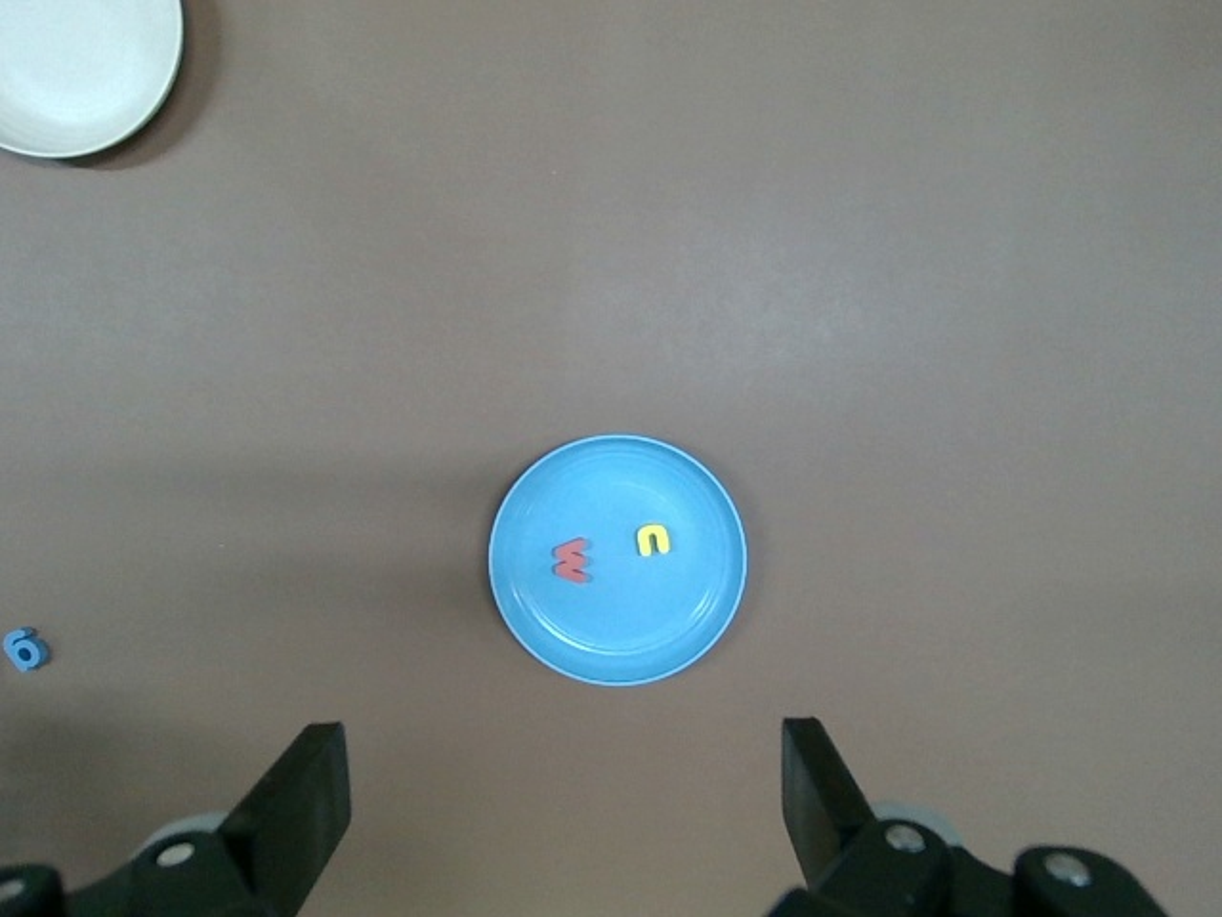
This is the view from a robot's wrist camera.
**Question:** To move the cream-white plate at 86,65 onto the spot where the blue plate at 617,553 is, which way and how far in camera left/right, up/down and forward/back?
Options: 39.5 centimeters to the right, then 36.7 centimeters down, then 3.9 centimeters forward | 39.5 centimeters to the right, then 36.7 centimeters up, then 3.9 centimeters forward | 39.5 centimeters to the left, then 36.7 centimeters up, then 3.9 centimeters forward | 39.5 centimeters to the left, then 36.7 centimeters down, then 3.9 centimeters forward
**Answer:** 39.5 centimeters to the right, then 36.7 centimeters down, then 3.9 centimeters forward

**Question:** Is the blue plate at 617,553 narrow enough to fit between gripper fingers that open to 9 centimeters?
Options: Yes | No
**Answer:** No

